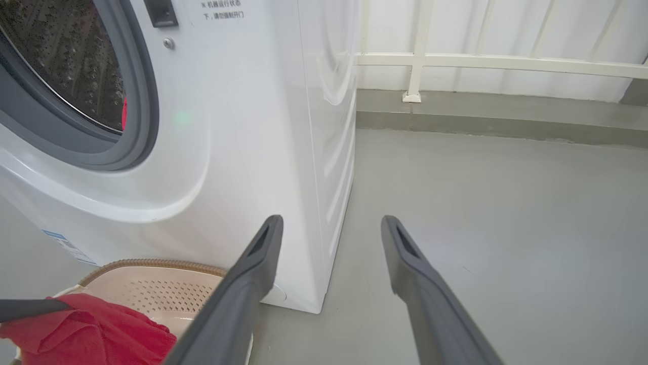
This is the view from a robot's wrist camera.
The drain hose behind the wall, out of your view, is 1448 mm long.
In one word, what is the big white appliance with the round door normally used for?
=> Washing
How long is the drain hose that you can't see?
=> The drain hose is 1448 mm long.
Estimate depth: the white washing machine located at (243, 127). (in cm)
=> roughly 19.9 cm
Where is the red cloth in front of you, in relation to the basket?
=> The red cloth is in the basket.
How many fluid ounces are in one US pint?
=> 16 fluid ounces
Quick one: depth of the low grey kerb located at (481, 117) in cm?
=> roughly 80.3 cm
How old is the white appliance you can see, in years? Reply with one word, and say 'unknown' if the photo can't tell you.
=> Unknown
Quick one: depth of pixel (522, 148) in cm?
=> roughly 75.9 cm
